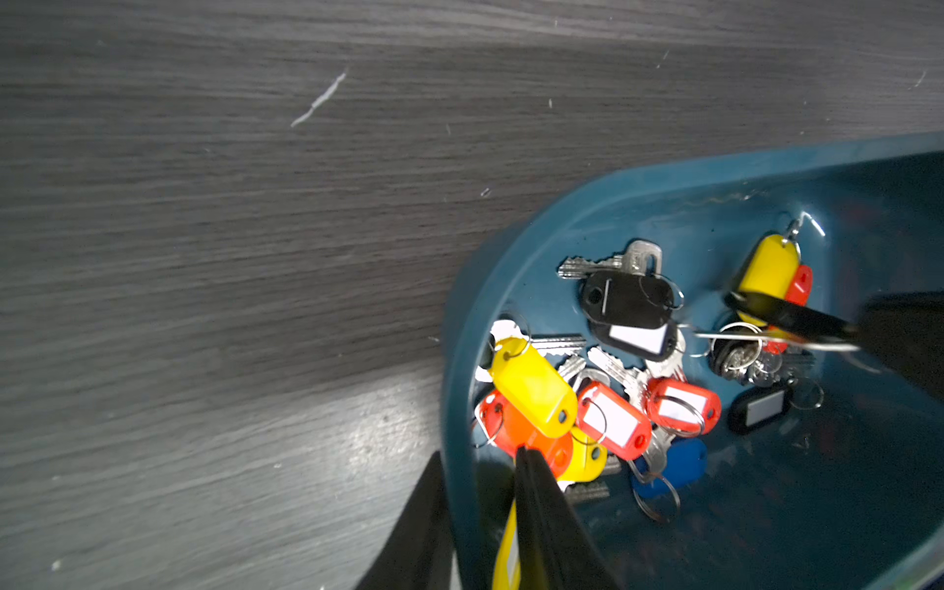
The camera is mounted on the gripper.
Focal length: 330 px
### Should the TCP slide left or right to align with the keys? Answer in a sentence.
The answer is right.

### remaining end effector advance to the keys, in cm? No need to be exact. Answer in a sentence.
It's 4 centimetres.

